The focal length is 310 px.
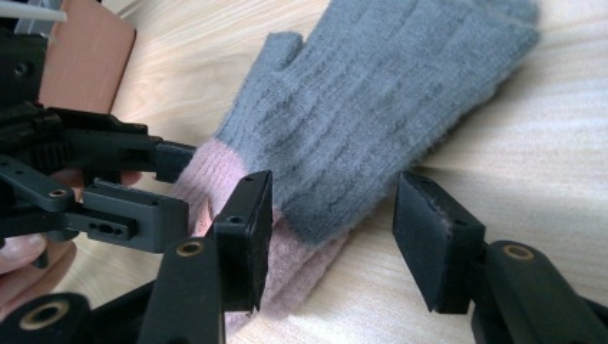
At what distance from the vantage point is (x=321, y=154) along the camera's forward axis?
0.416ft

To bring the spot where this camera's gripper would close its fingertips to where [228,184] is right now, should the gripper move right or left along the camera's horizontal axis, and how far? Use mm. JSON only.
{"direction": "left", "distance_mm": 42}

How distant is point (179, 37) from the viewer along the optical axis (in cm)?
29.9

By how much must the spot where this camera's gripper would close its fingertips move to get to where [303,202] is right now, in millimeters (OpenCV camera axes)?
(-9, 6, 13)

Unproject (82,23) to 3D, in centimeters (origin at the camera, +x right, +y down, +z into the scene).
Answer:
(-24.1, -16.1, 33.6)

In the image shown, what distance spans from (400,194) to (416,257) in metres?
0.018

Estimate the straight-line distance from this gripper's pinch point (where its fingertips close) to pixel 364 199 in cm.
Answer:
1.5

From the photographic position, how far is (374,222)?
12.4cm

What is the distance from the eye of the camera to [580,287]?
83 millimetres

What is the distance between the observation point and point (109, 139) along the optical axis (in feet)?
0.561

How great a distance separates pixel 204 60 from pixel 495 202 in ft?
0.767

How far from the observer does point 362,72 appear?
13.0 centimetres

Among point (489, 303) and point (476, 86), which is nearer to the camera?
point (489, 303)

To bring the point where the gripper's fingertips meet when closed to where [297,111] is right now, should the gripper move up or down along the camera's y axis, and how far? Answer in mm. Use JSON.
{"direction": "up", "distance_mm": 33}

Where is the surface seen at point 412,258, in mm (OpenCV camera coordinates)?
(29, 23, 84)

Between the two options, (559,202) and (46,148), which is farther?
(46,148)

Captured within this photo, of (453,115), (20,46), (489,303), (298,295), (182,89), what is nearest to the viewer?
(489,303)

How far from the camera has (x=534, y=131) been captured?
3.88 inches

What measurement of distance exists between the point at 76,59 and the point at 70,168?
23.4cm

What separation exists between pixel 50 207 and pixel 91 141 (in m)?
0.064

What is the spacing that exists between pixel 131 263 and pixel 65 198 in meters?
0.144

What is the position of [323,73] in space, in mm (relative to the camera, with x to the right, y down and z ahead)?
(9, -44, 139)

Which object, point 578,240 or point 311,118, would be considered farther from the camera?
point 311,118

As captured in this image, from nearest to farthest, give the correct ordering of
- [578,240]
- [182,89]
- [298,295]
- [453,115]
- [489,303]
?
[489,303] → [578,240] → [453,115] → [298,295] → [182,89]

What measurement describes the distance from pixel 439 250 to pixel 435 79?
70 millimetres

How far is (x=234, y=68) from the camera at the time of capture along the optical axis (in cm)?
22.2

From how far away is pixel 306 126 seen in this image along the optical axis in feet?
0.438
